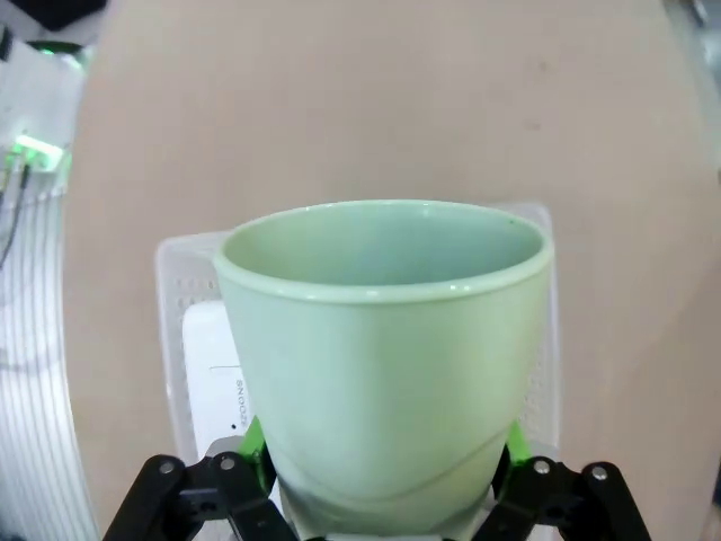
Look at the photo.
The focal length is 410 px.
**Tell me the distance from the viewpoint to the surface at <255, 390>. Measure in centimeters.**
8.3cm.

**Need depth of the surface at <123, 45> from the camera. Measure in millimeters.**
312mm.

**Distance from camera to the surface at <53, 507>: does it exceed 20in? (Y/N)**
Y.

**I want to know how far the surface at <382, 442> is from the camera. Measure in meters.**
0.073m.

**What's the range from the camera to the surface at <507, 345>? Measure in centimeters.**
6.9cm.

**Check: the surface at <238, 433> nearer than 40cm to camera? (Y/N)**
Y.

